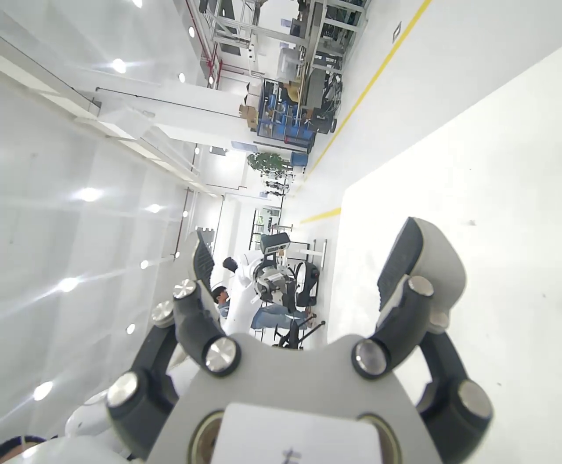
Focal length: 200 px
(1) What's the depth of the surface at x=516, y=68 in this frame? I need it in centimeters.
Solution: Looks like 86.6cm.
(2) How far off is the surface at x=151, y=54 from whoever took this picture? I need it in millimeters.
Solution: I'd estimate 4796mm.
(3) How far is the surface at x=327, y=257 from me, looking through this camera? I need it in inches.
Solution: Looks like 118.1in.
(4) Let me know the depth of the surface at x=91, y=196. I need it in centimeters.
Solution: It's roughly 407.1cm from the lens.
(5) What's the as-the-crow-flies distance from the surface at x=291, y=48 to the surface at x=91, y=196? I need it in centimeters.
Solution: roughly 497.2cm
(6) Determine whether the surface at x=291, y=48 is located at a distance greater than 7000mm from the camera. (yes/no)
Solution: No
